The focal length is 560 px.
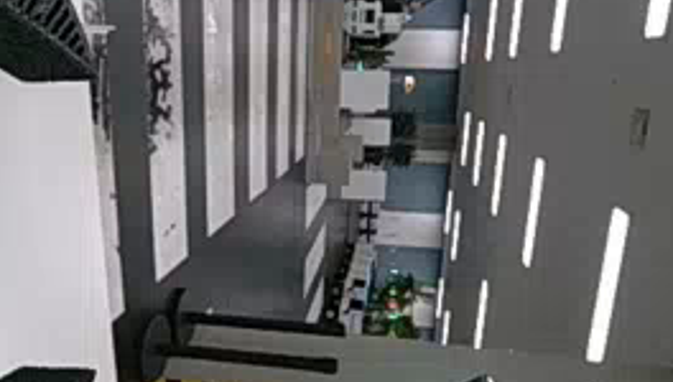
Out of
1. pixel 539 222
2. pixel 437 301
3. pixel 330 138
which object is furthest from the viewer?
pixel 437 301

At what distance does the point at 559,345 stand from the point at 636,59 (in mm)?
2554

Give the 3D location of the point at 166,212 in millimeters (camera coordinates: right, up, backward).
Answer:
(-834, -107, -2654)

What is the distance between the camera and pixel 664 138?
140.12 inches

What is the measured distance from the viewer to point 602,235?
437.6 centimetres

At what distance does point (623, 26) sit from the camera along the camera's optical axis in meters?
4.39

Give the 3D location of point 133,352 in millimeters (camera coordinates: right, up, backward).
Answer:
(-905, -723, -2362)

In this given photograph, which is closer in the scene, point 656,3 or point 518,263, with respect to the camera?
point 656,3

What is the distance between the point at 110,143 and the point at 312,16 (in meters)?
4.77

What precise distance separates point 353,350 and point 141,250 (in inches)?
51.44

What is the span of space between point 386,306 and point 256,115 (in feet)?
24.95

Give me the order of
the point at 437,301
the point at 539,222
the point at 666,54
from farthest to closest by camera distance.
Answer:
the point at 437,301 > the point at 539,222 > the point at 666,54

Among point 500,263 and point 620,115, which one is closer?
point 620,115

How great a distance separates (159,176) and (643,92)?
3.26 m

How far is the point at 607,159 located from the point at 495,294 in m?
4.04

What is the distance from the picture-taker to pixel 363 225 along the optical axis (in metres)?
13.72

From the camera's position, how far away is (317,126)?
6.96m

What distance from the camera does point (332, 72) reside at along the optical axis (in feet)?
24.48

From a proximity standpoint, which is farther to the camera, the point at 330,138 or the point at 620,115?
the point at 330,138

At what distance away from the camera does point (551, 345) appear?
5.36 m

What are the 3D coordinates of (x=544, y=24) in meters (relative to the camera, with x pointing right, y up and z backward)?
(2.433, 1.965, -6.846)

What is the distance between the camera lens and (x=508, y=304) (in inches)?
284.45

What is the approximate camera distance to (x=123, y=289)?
2252mm
